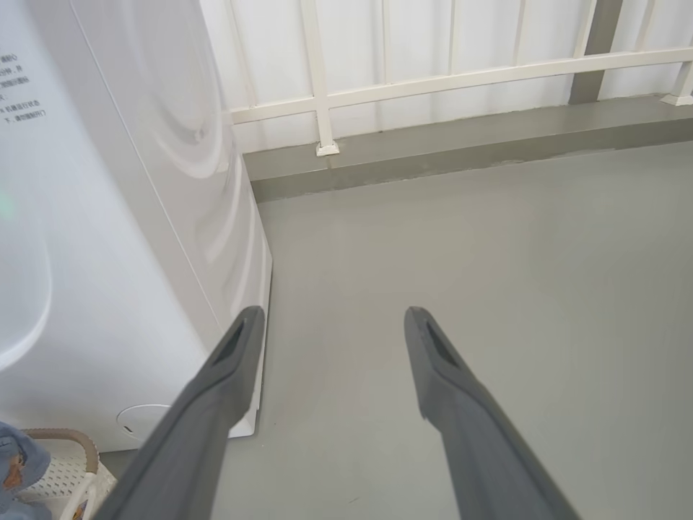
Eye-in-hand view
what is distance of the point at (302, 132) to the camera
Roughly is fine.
I'd estimate 43 in.
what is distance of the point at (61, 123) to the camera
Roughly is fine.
I'd estimate 8 in.
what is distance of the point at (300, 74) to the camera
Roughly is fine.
I'd estimate 38 in.
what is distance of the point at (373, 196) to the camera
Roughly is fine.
I'd estimate 38 in.
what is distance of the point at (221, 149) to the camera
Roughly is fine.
I'd estimate 19 in.
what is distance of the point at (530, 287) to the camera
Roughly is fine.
I'd estimate 26 in.
